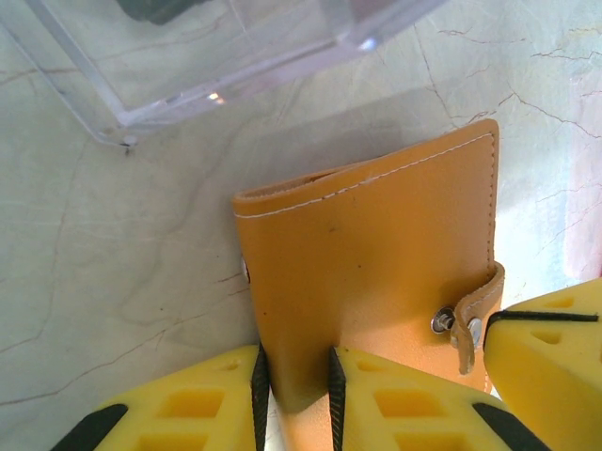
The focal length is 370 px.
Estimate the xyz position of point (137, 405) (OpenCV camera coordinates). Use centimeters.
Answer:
(-2.7, 3.0, 6.2)

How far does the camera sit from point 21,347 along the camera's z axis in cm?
6.3

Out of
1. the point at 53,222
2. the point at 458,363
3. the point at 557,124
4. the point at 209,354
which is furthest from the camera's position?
the point at 557,124

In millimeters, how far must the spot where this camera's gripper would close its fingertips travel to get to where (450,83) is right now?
92

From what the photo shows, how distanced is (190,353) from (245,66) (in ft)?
0.205

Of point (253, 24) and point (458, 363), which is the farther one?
point (458, 363)

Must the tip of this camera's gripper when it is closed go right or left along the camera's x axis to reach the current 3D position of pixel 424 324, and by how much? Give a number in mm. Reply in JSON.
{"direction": "right", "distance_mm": 35}

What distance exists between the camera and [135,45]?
6.2 cm

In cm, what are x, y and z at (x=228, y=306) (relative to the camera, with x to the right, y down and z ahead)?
(-1.5, 1.8, 8.5)

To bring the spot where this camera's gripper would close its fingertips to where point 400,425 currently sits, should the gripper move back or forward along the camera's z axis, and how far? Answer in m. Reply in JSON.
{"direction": "back", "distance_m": 0.036}

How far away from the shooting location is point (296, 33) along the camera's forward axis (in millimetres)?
78

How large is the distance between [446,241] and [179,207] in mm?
68

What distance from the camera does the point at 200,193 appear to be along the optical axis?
75 millimetres

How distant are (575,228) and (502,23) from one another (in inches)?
5.09

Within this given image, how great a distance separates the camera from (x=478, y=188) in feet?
0.326

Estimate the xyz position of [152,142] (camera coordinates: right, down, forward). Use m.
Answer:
(-0.026, -0.015, 0.067)

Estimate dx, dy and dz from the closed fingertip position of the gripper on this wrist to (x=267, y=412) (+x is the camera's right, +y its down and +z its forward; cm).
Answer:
(-0.8, 1.2, 0.0)

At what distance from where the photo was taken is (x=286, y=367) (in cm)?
8.4

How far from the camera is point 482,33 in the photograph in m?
0.112

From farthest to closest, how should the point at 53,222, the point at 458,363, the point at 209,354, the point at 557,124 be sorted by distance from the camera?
the point at 557,124, the point at 458,363, the point at 209,354, the point at 53,222

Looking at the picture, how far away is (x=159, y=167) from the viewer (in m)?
0.069

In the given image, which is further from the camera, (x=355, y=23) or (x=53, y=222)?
(x=355, y=23)

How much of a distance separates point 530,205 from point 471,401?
125 millimetres

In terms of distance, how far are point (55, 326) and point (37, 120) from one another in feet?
0.117

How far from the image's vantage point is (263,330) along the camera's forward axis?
8.1 cm

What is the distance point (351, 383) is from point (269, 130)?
0.178 ft

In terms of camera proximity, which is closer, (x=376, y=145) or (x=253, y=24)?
(x=253, y=24)
